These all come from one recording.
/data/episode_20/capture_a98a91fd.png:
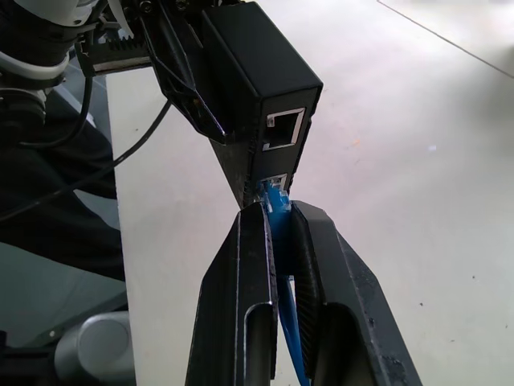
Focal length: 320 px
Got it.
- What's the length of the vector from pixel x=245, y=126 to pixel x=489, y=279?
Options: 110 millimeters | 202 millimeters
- 202 millimeters
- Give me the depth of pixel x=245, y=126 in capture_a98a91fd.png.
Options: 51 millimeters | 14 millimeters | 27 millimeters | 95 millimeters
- 95 millimeters
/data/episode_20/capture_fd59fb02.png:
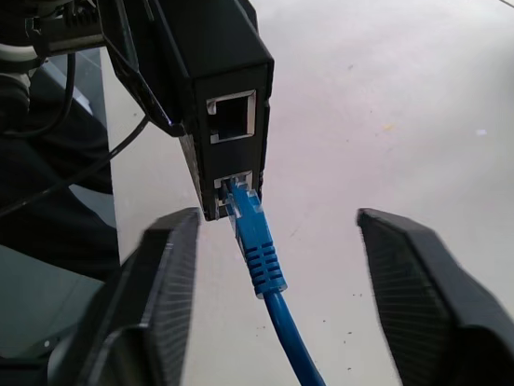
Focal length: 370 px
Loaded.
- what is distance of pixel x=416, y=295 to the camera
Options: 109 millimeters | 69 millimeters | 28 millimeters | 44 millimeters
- 69 millimeters
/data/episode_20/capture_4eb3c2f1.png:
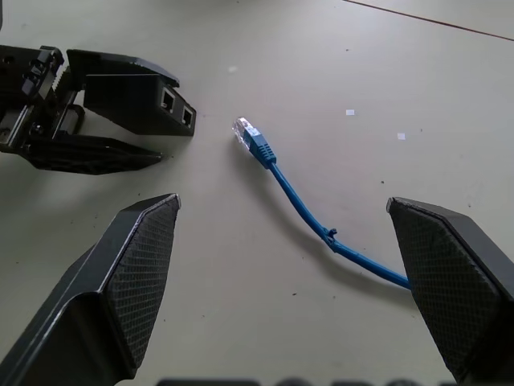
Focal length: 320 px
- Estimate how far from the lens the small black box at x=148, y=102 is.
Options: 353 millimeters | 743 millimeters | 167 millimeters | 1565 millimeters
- 167 millimeters
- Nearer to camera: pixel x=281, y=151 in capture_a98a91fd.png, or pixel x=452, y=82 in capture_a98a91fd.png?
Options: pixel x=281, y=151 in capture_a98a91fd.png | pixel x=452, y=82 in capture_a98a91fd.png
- pixel x=281, y=151 in capture_a98a91fd.png
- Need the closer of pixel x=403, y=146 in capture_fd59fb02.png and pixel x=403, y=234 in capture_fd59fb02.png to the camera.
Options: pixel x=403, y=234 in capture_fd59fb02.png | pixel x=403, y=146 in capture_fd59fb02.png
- pixel x=403, y=234 in capture_fd59fb02.png
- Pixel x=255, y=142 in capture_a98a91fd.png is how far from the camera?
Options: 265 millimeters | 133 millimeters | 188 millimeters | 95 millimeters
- 95 millimeters
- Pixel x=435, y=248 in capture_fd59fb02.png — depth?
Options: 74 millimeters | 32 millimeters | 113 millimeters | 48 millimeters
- 74 millimeters
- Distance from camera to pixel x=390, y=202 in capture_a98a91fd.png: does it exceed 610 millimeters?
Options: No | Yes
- No
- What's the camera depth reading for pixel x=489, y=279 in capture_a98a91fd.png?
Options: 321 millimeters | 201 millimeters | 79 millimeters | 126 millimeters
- 201 millimeters
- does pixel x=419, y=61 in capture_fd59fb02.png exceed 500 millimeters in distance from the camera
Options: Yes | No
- No
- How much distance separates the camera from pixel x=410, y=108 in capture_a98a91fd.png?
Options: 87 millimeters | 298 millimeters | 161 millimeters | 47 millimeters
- 298 millimeters
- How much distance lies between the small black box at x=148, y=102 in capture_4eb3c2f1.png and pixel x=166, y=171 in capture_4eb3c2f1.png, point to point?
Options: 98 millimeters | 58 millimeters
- 58 millimeters
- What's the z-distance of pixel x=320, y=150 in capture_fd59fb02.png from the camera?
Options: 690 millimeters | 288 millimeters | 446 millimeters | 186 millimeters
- 288 millimeters
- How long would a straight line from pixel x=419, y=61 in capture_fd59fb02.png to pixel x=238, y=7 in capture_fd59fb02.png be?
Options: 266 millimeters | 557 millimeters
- 266 millimeters
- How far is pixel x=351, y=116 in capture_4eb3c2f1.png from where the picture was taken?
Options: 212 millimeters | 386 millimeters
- 212 millimeters
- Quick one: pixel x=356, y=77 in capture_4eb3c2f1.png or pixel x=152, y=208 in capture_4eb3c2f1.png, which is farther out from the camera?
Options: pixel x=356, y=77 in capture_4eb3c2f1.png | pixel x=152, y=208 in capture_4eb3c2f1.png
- pixel x=356, y=77 in capture_4eb3c2f1.png
